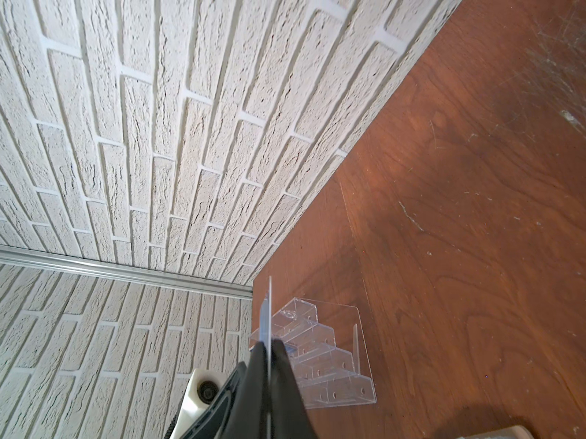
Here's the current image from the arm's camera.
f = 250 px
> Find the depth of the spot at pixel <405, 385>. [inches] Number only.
10.7
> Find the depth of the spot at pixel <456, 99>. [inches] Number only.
11.2
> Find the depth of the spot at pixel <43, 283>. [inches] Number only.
25.1
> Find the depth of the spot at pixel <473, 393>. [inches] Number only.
8.6
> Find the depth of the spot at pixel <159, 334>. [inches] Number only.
27.6
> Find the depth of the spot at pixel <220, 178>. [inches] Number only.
19.5
